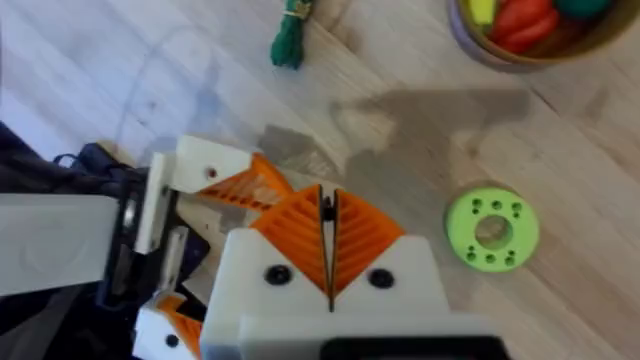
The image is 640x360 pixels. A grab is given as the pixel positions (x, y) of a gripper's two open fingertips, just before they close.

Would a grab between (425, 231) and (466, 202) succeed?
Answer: No

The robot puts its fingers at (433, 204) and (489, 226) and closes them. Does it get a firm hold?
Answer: Yes

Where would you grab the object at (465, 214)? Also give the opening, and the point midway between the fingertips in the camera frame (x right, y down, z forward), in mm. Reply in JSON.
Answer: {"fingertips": [[448, 256], [488, 226]], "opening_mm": 54, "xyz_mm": [156, 74, 398]}

